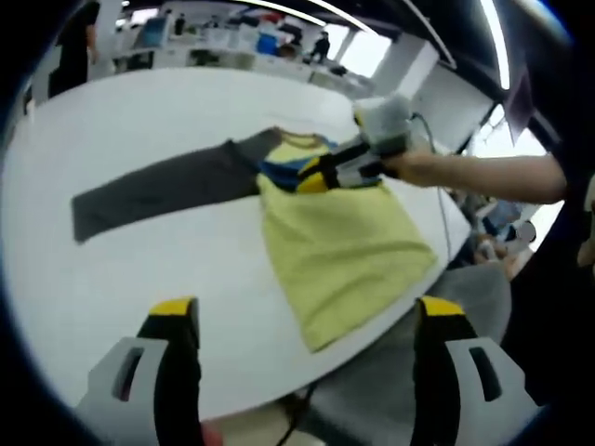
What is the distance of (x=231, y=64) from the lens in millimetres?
2898

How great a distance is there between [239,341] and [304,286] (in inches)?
4.05

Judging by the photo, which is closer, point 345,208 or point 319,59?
point 345,208

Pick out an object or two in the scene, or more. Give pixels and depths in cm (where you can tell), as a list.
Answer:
- tabletop (140,120)
- garment (339,236): 30.6 cm

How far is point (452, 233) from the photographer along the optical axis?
1.696 ft

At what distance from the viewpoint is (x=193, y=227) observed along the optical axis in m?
0.221

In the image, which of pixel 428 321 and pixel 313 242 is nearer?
pixel 428 321

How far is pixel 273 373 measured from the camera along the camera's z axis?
0.153 metres

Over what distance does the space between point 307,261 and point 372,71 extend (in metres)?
5.401

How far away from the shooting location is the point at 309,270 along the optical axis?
24.7 cm

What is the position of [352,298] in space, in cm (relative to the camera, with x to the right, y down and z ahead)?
(6.4, 10.9, 24.5)

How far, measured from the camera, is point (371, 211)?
15.34 inches

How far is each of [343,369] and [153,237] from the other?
0.914 ft

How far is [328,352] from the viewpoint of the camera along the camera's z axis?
7.42 inches

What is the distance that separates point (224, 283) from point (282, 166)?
0.751 ft

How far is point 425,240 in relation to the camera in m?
0.412

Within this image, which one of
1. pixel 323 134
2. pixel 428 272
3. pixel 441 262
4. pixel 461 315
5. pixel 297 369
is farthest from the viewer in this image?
pixel 323 134

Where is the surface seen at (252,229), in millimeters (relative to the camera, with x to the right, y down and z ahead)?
(-70, 15, 257)
